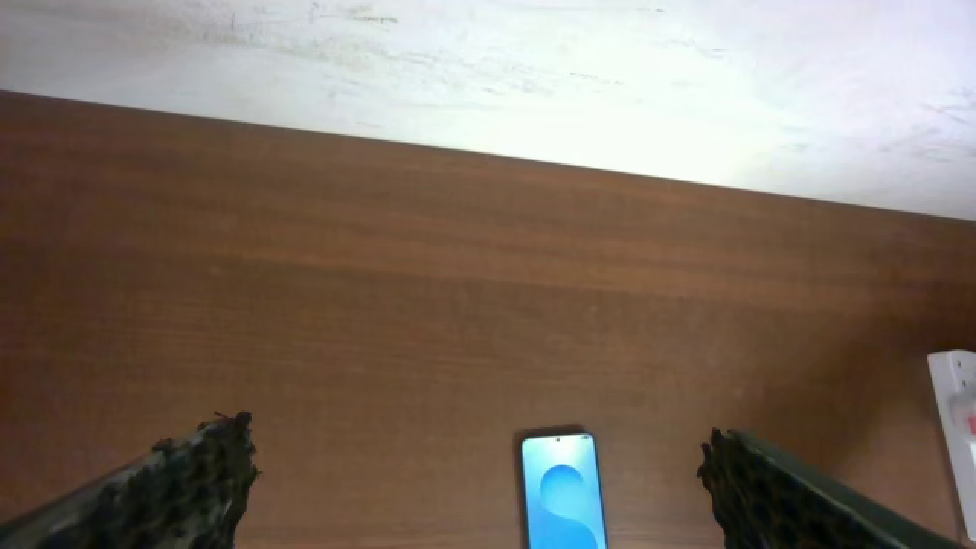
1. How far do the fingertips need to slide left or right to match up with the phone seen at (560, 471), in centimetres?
right: 6.7
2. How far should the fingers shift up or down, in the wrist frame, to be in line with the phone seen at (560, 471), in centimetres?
down: 30.1
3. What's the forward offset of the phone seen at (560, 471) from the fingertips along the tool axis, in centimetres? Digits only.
26.7
